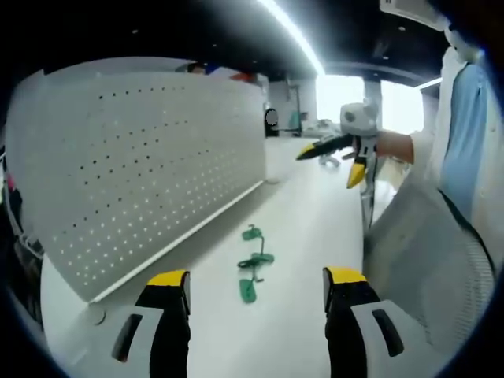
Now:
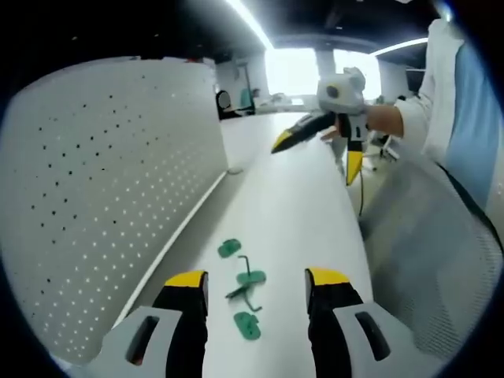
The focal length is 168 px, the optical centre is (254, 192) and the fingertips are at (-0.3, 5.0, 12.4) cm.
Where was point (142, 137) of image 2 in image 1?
[190, 137]
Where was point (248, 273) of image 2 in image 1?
[261, 254]
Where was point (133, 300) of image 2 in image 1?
[151, 262]
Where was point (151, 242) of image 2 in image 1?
[182, 221]
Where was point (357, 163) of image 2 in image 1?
[357, 172]
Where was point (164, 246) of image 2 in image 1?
[193, 228]
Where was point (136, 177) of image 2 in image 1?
[178, 169]
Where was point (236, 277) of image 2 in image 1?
[251, 254]
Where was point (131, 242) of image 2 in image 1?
[164, 216]
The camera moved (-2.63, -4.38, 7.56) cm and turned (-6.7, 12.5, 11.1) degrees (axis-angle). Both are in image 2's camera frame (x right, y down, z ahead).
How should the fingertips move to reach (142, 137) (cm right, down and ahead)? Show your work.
In image 1: (190, 137)
Lens distortion: too large to triangulate
Depth by eye ≈ 23.5 cm
Right of the camera ≈ -19.6 cm
Down from the camera ≈ -9.8 cm
Offset = (right, down, depth) − fingertips = (-19.6, -9.8, 23.5) − (-0.3, 5.0, 12.4) = (-19.3, -14.8, 11.1) cm
Is that point where the fingertips would close? no
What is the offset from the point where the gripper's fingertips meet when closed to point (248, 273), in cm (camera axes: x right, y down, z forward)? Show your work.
In image 1: (261, 254)
Lens distortion: too large to triangulate
Depth by eye ≈ 23.9 cm
Right of the camera ≈ -0.9 cm
Down from the camera ≈ 12.5 cm
Offset = (right, down, depth) − fingertips = (-0.9, 12.5, 23.9) − (-0.3, 5.0, 12.4) = (-0.6, 7.5, 11.5) cm
Is that point where the fingertips would close? no
